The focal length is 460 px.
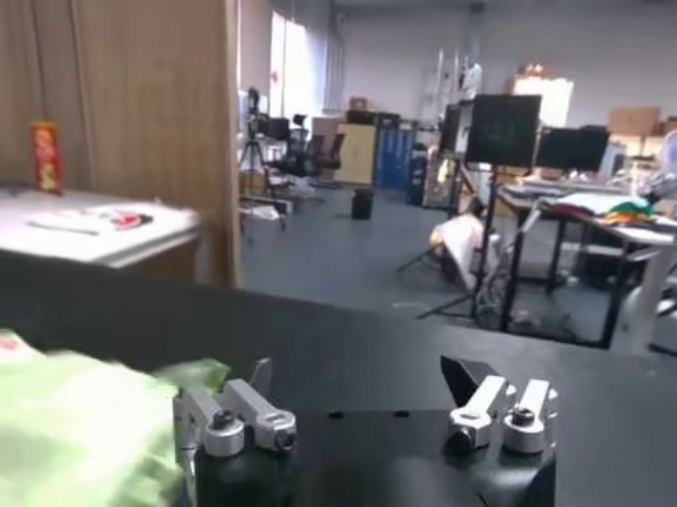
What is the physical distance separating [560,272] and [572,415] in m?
3.509

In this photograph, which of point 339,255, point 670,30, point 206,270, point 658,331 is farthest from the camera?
point 670,30

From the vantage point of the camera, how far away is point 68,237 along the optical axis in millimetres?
944

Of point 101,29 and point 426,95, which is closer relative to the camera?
point 101,29

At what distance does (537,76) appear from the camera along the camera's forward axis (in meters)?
6.526

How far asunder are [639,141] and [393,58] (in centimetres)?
362.1

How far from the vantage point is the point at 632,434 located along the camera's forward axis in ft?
1.382

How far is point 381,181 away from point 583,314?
5.084m

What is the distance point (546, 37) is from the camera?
21.675ft

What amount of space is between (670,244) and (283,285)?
225.8cm

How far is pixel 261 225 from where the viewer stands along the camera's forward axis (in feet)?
15.681

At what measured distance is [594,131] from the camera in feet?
11.748

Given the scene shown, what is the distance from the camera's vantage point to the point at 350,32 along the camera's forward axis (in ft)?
23.092

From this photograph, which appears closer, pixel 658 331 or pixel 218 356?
pixel 218 356

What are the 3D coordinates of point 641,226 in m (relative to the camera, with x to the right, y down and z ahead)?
(0.989, -0.087, 1.478)

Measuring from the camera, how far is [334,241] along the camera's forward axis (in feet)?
14.419

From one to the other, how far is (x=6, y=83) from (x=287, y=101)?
18.188 ft

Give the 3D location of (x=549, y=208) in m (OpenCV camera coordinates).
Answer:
(0.891, -0.189, 1.924)

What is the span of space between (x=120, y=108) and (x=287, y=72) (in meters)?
5.864

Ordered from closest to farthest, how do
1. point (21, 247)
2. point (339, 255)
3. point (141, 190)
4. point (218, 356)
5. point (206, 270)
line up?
point (218, 356) < point (21, 247) < point (206, 270) < point (141, 190) < point (339, 255)

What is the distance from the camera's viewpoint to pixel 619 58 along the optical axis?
6506 millimetres

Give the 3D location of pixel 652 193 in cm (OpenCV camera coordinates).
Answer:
(184.3, -35.1, 265.8)

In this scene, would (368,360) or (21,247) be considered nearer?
(368,360)
